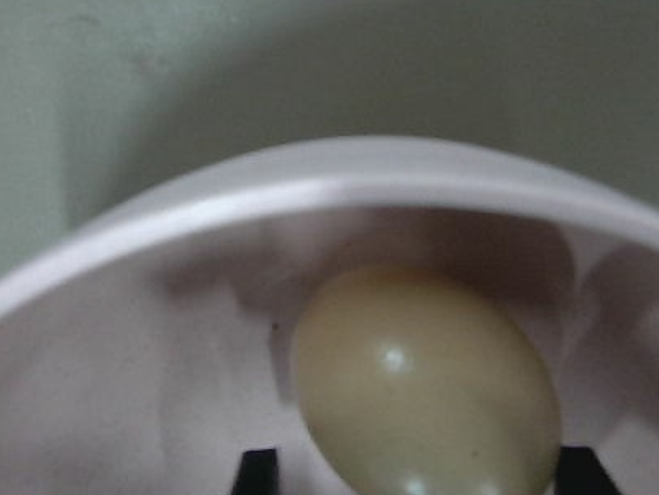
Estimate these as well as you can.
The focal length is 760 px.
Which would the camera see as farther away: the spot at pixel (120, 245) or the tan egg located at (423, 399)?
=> the tan egg located at (423, 399)
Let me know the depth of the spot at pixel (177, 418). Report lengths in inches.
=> ~6.4 in
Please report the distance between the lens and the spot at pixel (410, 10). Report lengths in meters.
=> ~0.135 m
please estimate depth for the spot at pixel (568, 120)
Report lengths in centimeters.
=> ~14.4 cm
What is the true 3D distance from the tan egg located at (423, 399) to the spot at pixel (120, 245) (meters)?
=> ~0.066 m
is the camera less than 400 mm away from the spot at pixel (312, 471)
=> yes
